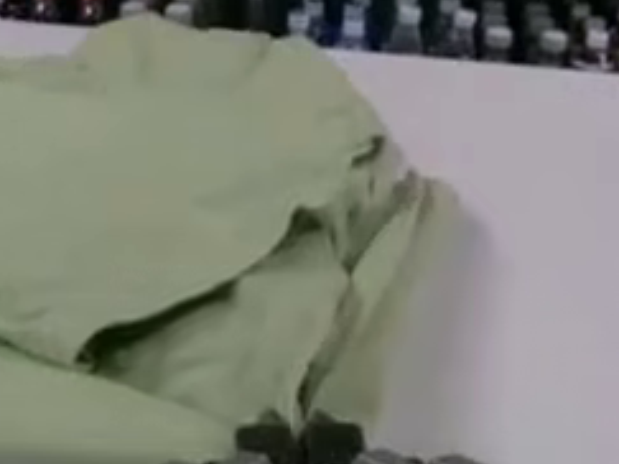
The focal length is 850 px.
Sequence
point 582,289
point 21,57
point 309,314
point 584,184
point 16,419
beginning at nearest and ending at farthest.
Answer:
point 16,419, point 309,314, point 582,289, point 584,184, point 21,57

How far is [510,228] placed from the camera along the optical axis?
0.382 meters

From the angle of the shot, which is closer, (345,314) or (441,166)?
(345,314)

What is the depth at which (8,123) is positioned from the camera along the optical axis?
419 millimetres

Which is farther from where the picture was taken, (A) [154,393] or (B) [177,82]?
(B) [177,82]

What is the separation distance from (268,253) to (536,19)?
1.103m

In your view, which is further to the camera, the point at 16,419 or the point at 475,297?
the point at 475,297

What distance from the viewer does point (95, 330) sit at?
28.6cm

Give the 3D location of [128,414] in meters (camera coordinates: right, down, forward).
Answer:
(-0.057, 0.057, 0.261)

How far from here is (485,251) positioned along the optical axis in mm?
364

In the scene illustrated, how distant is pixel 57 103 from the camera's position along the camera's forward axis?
436 mm

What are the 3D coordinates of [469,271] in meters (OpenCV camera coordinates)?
(0.066, 0.016, 0.350)

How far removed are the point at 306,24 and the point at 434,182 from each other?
900 millimetres

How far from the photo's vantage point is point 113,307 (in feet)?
0.978

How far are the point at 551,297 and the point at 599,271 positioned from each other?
0.102 feet

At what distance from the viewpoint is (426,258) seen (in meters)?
0.354

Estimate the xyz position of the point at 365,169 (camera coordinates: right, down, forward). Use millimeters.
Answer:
(25, -28, 381)

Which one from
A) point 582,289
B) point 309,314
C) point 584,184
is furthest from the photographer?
point 584,184

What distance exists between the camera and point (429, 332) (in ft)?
1.036

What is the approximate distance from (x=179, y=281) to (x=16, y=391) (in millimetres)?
73

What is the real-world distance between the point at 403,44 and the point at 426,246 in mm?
944

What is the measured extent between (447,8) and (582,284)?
100.9 centimetres

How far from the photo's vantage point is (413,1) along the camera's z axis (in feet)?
4.171
